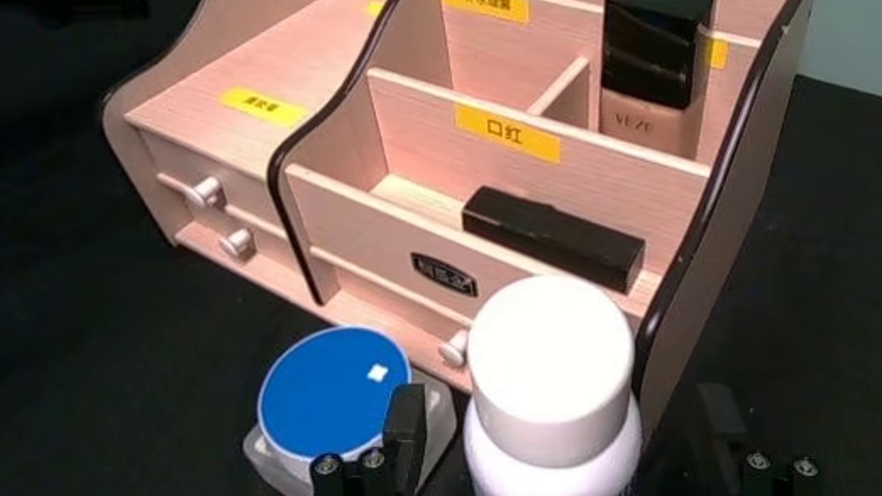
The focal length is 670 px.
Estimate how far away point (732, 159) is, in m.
0.228
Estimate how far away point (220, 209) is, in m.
0.324
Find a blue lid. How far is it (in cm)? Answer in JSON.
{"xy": [324, 398], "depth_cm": 23.1}
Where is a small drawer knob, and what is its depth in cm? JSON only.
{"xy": [237, 244], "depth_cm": 33.4}
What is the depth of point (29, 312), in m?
0.336
